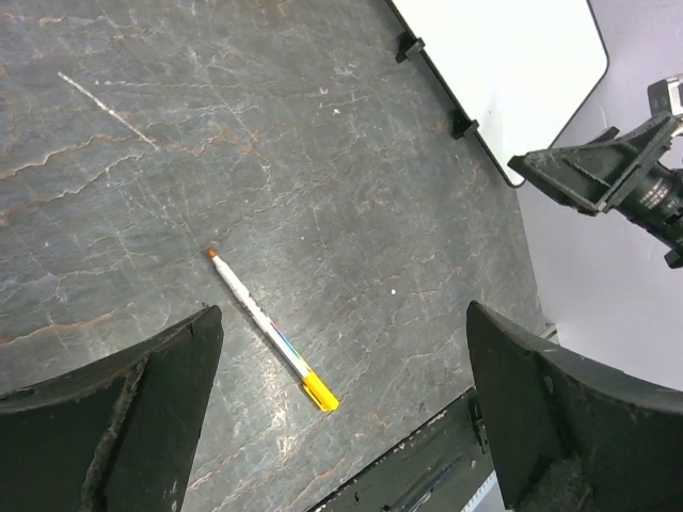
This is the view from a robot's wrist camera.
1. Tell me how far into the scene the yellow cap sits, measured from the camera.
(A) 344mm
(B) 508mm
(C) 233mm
(A) 344mm
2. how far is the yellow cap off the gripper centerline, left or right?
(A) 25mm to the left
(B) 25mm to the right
(A) 25mm to the left
